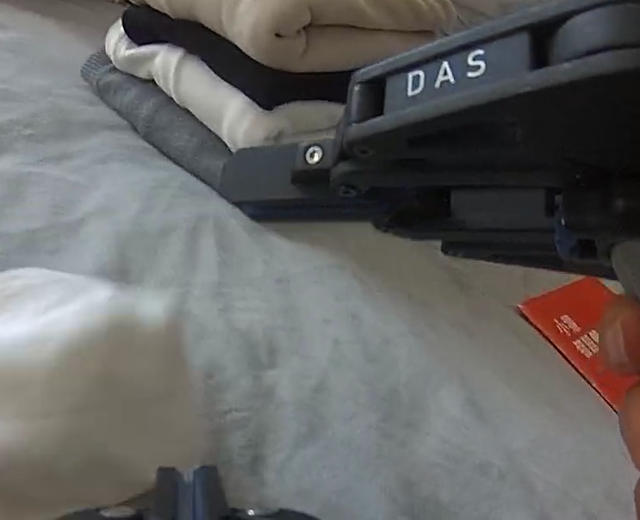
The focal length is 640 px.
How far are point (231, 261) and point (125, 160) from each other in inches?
4.57

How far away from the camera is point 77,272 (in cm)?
26.8

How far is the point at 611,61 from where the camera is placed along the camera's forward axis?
0.10 meters

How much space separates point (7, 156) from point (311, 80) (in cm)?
18.7

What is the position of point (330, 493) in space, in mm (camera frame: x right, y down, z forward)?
(5, 81, 215)

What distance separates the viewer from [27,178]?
32.2 centimetres

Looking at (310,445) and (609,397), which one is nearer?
(310,445)

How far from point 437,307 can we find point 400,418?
11.9 cm

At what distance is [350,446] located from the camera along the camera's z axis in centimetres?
24.2

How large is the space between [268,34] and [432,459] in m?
0.24

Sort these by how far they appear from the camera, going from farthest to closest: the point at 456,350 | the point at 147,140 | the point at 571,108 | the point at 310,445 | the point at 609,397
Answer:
the point at 147,140
the point at 609,397
the point at 456,350
the point at 310,445
the point at 571,108

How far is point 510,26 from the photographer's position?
115 millimetres

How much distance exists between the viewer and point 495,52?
0.12m

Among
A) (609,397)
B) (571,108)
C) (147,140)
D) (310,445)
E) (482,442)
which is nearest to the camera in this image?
(571,108)

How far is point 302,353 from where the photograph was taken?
0.28 m

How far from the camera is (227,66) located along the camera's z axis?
37.7cm

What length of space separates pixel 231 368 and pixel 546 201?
5.66 inches

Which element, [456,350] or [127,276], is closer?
[127,276]

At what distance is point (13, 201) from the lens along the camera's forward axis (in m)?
0.30

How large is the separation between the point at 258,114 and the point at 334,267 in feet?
0.33

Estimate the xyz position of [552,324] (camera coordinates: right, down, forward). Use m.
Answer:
(0.162, 0.040, 0.423)

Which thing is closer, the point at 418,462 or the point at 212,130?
the point at 418,462

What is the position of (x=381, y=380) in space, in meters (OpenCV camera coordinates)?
(0.028, 0.053, 0.287)
